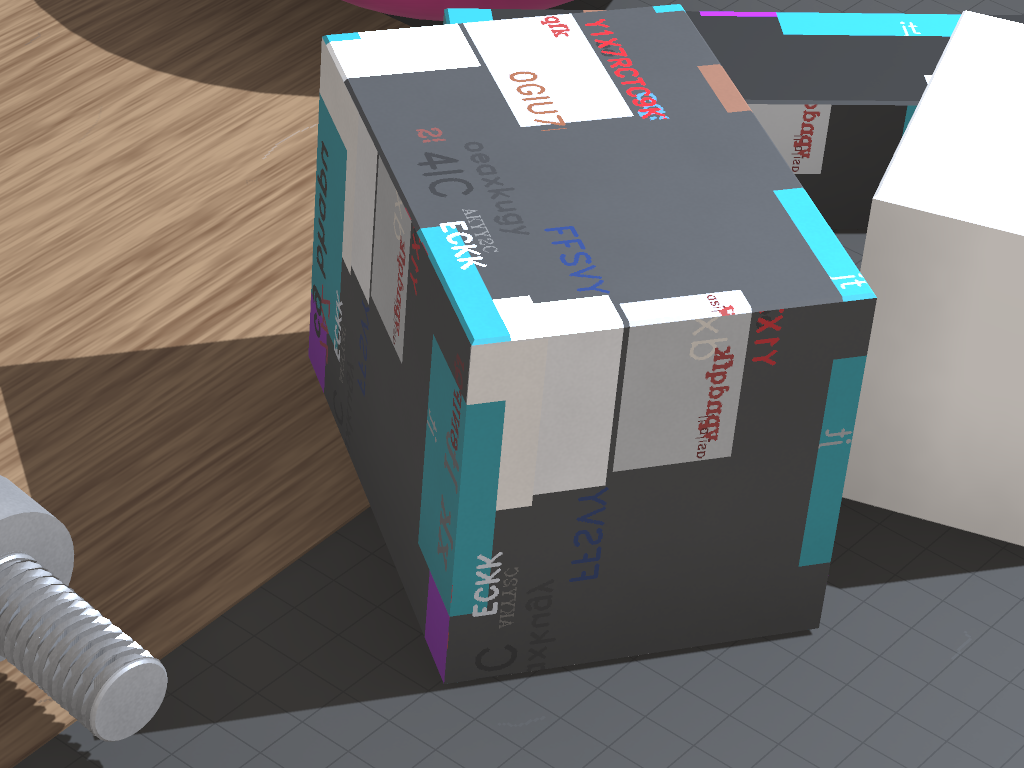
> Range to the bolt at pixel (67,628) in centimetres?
61.7 cm
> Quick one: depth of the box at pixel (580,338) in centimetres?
60.5 cm
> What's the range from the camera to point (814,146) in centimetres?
78.7 cm
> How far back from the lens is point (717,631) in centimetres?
66.6 cm
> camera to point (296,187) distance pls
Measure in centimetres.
80.2 cm
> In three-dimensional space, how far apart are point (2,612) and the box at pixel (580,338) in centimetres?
13.0 cm
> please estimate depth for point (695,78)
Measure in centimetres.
68.4 cm
